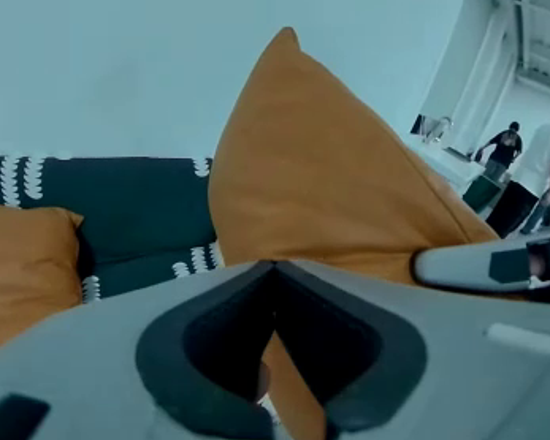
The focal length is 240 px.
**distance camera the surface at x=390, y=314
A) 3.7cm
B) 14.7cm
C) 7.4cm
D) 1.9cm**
C) 7.4cm

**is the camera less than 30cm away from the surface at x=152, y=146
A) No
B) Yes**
A) No

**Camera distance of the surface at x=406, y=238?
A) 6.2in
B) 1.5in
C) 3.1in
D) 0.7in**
A) 6.2in

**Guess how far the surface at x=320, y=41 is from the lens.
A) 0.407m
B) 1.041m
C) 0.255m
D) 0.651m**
D) 0.651m

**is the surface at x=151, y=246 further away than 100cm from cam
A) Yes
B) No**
B) No

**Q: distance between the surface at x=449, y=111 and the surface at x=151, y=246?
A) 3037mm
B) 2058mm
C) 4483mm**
A) 3037mm

